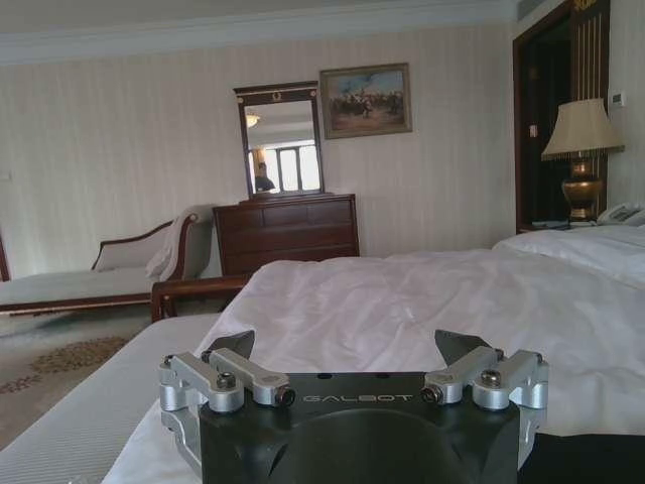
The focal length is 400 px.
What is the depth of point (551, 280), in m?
1.097
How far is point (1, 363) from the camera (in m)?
2.567
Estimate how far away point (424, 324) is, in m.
0.878
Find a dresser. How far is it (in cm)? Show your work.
Pixel: (312, 227)
Edges: (218, 240), (355, 221)
Apparent size = sqrt((355 - 218)^2 + (240 - 221)^2) = 138 px
True size ≈ 113.7 cm
Distance from the camera = focal length * true size / apparent size = 400 * 113.7 / 138 = 329.6 cm
